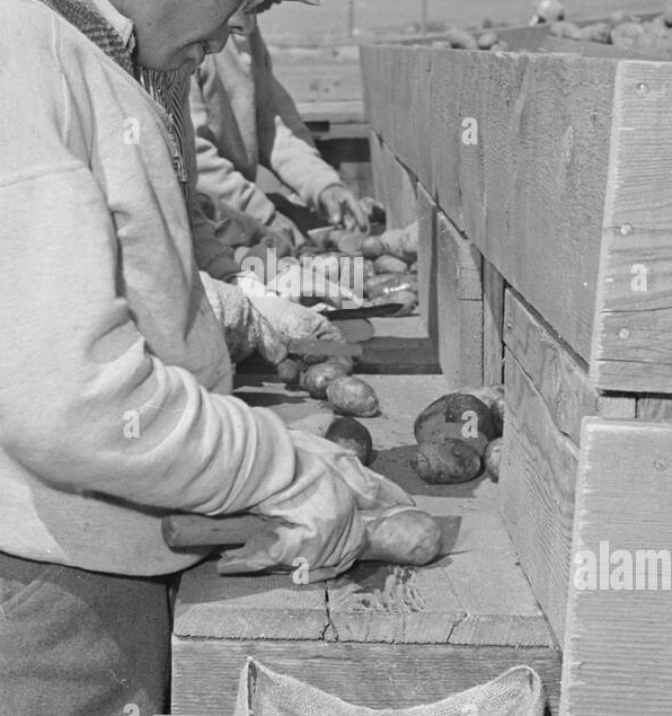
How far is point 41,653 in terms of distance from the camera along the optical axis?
2067 mm

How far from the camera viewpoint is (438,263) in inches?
151

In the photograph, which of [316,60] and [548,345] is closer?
[548,345]

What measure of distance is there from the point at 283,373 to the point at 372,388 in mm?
231

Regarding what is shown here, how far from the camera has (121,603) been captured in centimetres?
213

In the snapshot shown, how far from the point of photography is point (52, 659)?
6.80 feet

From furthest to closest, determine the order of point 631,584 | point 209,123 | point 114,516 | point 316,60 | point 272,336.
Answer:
point 316,60 > point 209,123 > point 272,336 > point 114,516 > point 631,584

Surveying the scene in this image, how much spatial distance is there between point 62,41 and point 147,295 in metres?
0.34

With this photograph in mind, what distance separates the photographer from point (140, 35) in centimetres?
209

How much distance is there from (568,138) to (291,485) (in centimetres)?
59

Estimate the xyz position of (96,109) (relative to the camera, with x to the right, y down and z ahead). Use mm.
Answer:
(-302, -313, 1881)

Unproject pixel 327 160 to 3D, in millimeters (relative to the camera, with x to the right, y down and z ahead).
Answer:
(-48, -1114, 8460)

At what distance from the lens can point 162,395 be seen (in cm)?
185

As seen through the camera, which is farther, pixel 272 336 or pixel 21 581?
pixel 272 336

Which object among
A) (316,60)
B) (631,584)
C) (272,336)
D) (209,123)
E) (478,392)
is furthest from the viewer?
(316,60)

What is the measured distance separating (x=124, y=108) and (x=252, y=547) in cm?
62

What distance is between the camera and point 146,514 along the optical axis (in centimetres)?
207

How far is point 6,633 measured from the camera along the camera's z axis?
2.06m

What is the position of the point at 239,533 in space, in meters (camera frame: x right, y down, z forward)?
(-0.13, 0.24, 2.05)

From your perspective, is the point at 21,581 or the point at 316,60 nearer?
the point at 21,581

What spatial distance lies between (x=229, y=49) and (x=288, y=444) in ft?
15.6

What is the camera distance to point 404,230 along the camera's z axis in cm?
536

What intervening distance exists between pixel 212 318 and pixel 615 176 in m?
0.73
